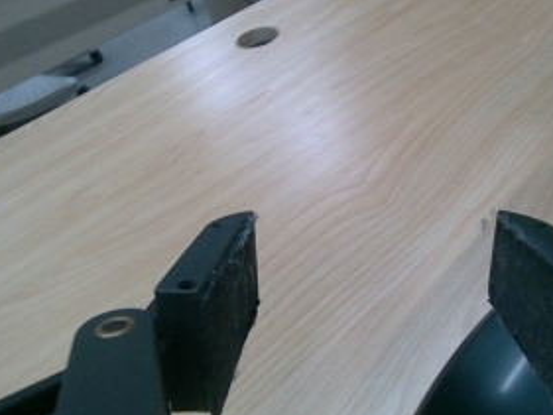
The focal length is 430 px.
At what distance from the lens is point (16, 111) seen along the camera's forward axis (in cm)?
171.6

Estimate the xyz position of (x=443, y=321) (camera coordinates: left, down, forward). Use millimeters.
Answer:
(-86, 59, 210)

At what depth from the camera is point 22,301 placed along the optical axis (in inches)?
11.98

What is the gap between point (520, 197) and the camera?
9.73 inches

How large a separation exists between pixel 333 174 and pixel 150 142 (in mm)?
180

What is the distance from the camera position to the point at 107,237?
0.326 metres

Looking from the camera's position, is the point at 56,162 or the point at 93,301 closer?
the point at 93,301

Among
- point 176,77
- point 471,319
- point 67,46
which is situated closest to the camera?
point 471,319

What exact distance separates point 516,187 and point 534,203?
0.054 ft

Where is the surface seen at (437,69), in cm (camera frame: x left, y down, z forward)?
(-14.1, -12.1, 36.2)

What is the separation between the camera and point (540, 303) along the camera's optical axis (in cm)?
7.7

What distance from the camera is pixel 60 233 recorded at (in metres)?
0.344

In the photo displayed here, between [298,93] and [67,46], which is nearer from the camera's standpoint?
[298,93]

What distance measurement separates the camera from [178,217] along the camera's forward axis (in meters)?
0.320

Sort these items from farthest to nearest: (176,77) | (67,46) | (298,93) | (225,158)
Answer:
(67,46)
(176,77)
(298,93)
(225,158)

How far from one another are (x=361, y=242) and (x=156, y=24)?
2.271 metres

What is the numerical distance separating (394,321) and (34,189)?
32.9 cm

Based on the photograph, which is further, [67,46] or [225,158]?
[67,46]

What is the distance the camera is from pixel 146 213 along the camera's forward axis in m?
0.333

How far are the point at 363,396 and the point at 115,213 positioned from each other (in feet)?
0.768

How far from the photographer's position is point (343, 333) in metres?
0.222

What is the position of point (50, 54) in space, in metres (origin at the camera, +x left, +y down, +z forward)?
(0.651, -0.447, 1.344)

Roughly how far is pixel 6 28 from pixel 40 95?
51.5cm
